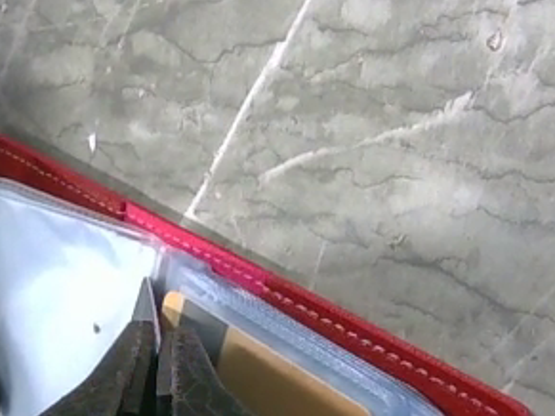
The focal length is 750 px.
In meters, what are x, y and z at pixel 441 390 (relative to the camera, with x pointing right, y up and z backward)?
(0.029, -0.033, -0.137)

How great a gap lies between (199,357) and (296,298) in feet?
0.127

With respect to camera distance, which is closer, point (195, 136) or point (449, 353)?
point (449, 353)

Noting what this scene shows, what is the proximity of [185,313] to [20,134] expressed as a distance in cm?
8.5

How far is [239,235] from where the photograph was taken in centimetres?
16.5

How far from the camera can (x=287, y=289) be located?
155mm

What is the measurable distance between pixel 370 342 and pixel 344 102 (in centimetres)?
4.6

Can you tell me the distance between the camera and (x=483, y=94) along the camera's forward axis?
0.134 metres

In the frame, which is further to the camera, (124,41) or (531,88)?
(124,41)

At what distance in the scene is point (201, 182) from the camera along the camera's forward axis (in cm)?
17.0

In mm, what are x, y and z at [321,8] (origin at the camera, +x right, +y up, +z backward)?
(8, 39, -150)

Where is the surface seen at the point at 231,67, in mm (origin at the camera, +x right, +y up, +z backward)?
(-10, 30, -164)

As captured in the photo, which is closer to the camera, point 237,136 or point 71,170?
point 237,136

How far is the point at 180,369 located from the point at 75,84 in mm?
105

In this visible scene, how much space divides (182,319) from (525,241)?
70mm

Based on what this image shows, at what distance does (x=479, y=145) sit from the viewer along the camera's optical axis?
134 mm

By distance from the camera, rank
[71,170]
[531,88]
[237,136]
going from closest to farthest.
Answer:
[531,88] → [237,136] → [71,170]

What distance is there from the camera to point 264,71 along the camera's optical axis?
0.521ft

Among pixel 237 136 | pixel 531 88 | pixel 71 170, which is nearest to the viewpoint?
pixel 531 88

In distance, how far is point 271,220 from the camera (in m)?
0.160

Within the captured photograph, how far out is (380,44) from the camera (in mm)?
144

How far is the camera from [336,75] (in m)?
0.149
